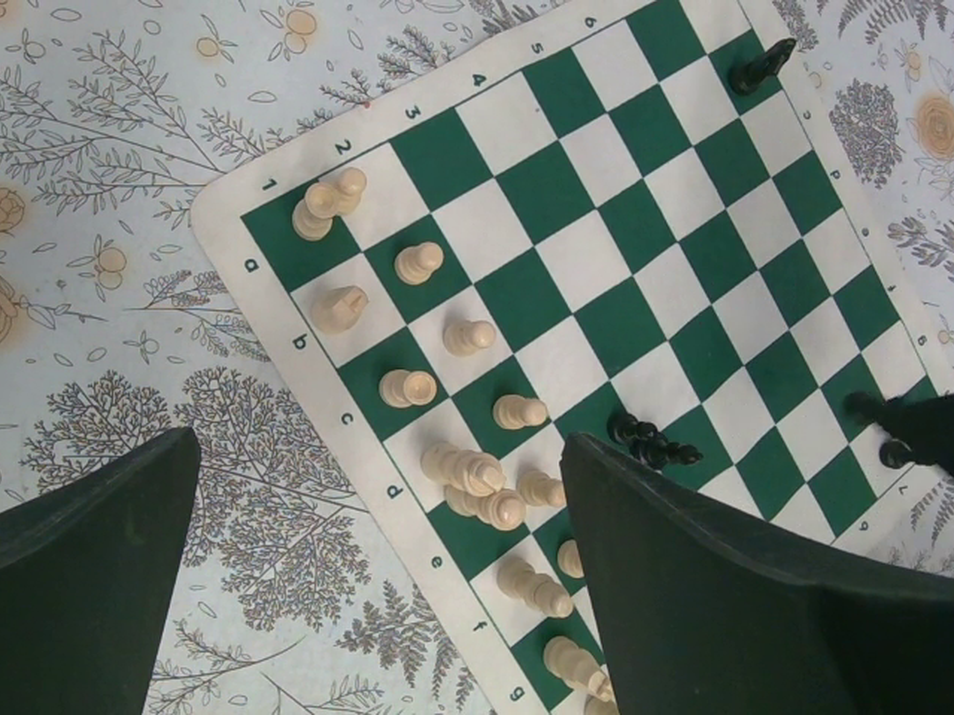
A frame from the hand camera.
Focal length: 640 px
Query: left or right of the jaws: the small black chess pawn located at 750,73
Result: Right
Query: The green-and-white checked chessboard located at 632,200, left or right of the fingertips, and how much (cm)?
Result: Right: 12.1cm
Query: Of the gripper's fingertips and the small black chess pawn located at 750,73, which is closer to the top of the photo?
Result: The small black chess pawn located at 750,73
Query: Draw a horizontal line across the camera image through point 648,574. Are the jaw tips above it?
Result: Yes
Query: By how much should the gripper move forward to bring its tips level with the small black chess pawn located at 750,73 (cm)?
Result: 24.7cm
